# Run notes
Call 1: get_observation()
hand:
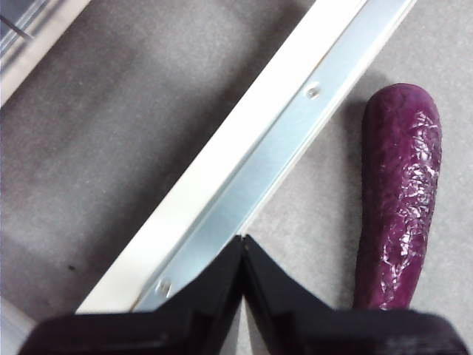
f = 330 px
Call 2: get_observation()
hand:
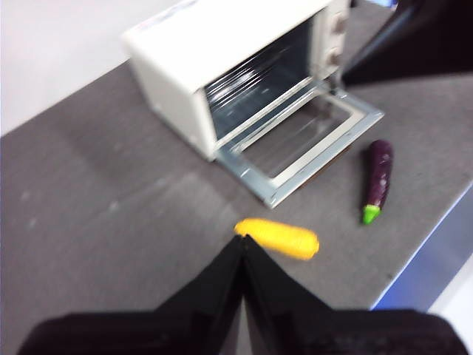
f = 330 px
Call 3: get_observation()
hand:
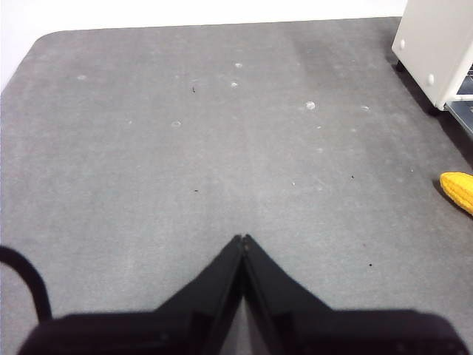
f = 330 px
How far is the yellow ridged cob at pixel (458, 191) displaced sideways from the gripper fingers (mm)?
266mm right
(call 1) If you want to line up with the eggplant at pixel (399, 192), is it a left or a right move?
Right
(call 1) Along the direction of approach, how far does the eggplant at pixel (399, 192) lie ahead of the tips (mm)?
70mm
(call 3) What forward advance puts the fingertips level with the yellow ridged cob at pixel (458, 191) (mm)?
279mm
